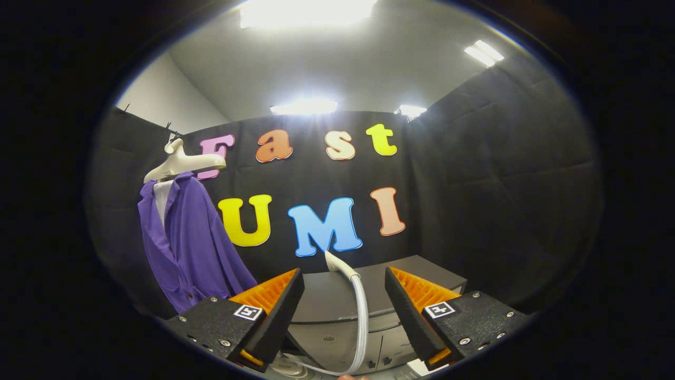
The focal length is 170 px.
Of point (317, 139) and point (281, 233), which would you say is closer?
point (281, 233)

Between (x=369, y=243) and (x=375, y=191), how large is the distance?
32.9 cm

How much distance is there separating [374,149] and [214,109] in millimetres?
2951

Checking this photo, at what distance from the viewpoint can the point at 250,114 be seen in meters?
2.51

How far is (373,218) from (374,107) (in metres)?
2.61

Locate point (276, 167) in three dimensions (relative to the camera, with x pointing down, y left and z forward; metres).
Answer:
(-0.193, 0.372, 0.915)

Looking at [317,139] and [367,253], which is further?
[317,139]

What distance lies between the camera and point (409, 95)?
217.6 centimetres

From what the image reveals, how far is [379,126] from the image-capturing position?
3.464 feet

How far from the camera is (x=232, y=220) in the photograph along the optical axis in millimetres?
794

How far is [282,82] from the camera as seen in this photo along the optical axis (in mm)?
1830

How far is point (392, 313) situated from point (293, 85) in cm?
285.7

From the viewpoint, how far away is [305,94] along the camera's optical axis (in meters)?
2.20

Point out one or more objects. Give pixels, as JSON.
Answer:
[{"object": "pale hanger", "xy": [179, 163]}]

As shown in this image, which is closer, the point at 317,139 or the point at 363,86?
the point at 317,139

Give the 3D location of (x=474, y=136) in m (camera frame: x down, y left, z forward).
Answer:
(-0.355, -0.678, 0.639)

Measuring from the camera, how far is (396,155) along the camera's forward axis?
3.354 ft

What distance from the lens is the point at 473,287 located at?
0.57m
